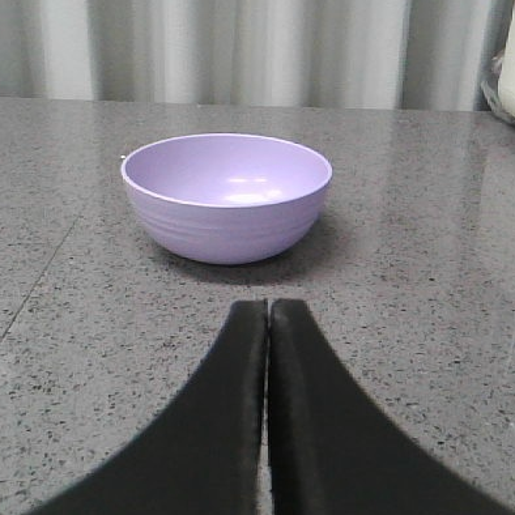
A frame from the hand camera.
[request] how far is the bowl @ [215, 177] off the gripper centerline, left or right?
[reply] Left 1.5 inches.
[request] Is the bowl @ [215, 177] still farther away than 6 inches along the line the tool tip is pointing?
[reply] Yes.
